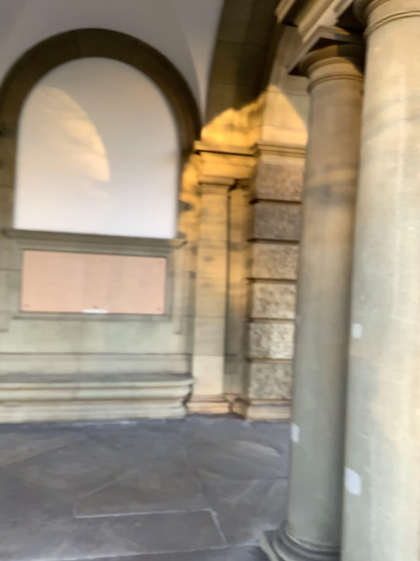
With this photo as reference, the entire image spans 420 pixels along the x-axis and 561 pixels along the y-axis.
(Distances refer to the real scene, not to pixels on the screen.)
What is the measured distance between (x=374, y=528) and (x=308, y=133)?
2.14 m

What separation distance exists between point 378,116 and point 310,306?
3.62 feet

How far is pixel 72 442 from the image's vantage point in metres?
4.75

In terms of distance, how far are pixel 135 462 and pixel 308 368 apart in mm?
2305

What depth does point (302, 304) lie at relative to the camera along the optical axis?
279 centimetres

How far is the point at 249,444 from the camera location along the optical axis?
16.2 feet

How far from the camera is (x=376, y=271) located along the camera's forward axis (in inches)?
82.0

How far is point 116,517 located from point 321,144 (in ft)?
9.30

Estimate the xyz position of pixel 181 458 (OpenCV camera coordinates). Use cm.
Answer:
(-26, 173, 445)

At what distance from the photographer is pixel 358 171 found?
219cm

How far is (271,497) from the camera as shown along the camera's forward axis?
145 inches

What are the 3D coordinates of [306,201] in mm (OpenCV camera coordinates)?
(581, -434, 2822)

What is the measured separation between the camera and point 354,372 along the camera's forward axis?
2.13m

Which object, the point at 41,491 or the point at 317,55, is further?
the point at 41,491

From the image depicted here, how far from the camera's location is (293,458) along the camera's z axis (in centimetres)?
276

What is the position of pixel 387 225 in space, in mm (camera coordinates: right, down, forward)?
(774, -211, 2051)

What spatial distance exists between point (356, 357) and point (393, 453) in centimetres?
43

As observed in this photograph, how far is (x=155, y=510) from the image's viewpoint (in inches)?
135

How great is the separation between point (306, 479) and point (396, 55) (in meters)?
2.25
